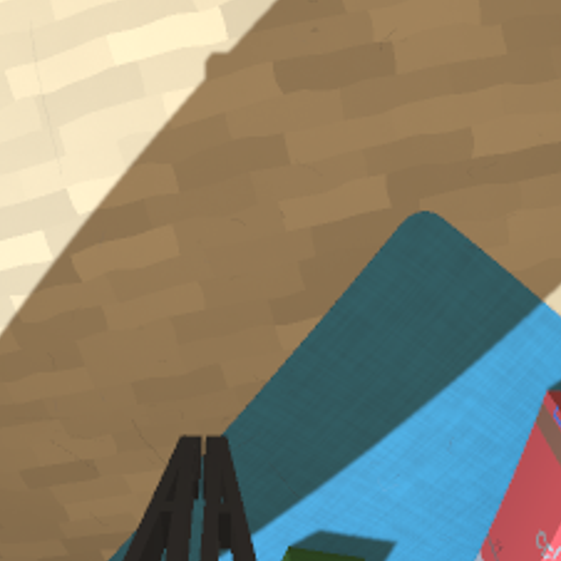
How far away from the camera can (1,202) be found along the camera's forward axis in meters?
0.184

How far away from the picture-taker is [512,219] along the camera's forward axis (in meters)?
0.192

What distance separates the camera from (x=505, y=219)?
7.54 inches

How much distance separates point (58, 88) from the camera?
0.561ft

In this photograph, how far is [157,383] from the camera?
211mm

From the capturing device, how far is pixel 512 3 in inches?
6.50

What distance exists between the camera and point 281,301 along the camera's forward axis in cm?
20.0
